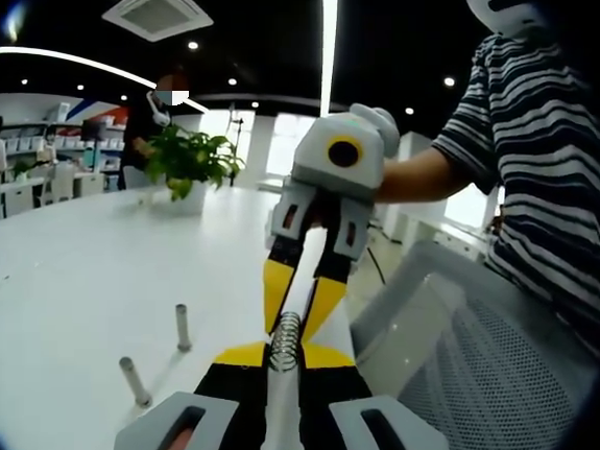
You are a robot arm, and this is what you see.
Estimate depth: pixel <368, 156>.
around 16.1 centimetres
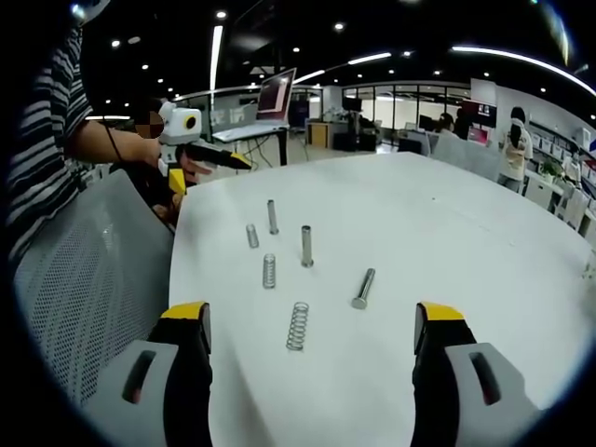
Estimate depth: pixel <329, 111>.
around 523.6 centimetres
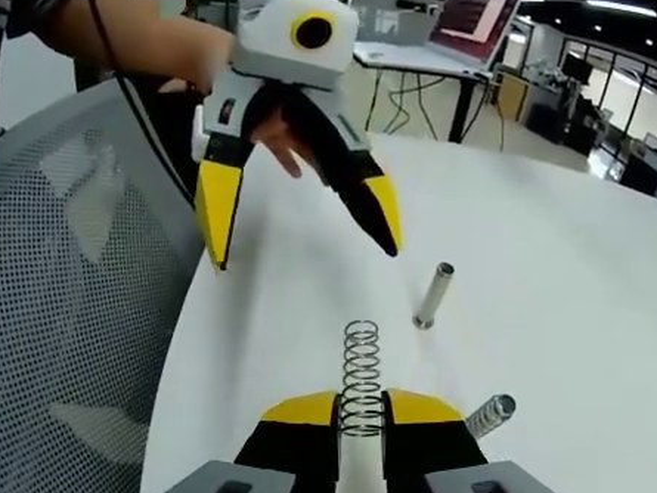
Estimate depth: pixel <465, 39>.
around 54.8 centimetres
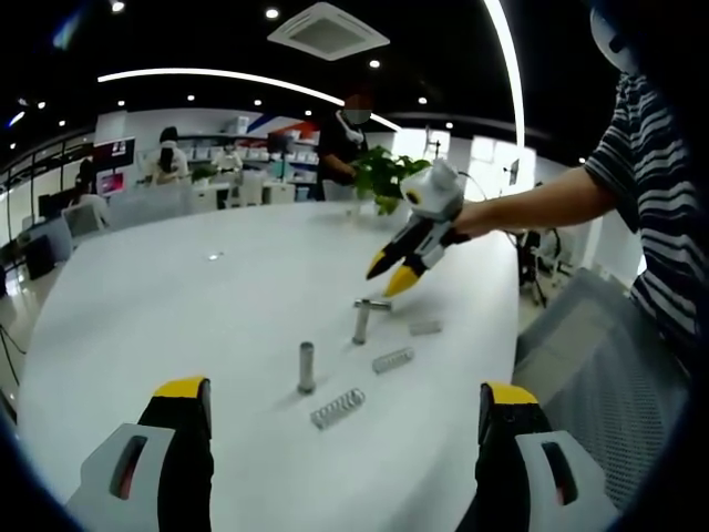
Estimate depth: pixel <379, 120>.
around 484.2 centimetres
